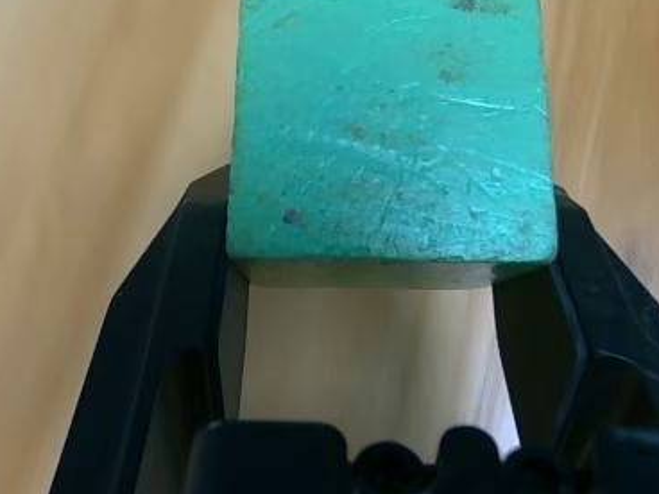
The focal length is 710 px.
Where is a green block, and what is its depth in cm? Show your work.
Location: (391, 161)
Endpoints: (235, 122), (549, 129)
Span in pixels = sqrt((549 - 235)^2 + (129 - 122)^2) = 314 px
Actual span ≈ 4.0 cm
Distance from the camera = focal length * actual span / span in pixels = 710 * 4.0 / 314 = 9.0 cm
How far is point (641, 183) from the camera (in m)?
0.181
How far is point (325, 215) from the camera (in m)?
0.086
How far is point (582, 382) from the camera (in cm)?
8.1
